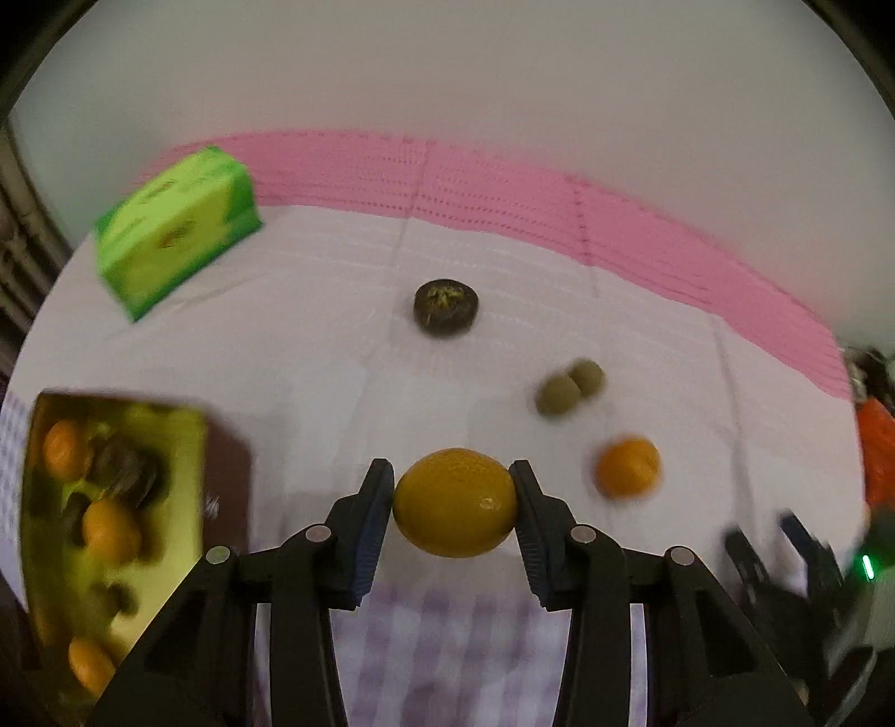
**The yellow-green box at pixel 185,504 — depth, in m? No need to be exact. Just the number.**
0.10

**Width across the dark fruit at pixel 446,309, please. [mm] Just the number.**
40

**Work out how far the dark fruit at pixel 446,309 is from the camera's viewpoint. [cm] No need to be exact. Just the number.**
20

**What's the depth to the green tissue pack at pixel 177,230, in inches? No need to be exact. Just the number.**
7

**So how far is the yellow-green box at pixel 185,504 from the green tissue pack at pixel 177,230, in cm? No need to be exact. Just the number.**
19

